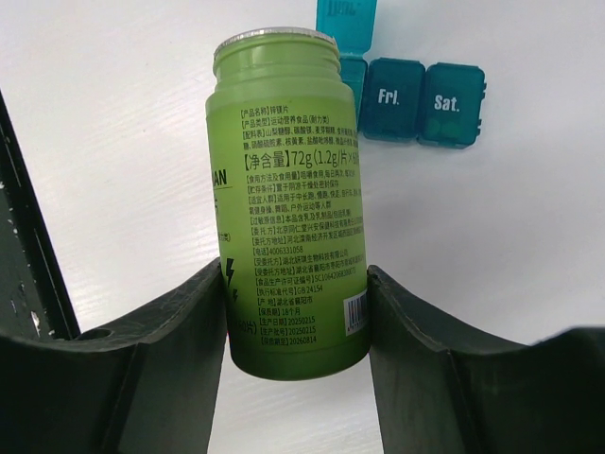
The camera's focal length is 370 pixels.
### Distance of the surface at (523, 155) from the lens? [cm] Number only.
19.9

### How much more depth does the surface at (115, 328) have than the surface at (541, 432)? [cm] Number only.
3.7

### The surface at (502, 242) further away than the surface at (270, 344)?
yes

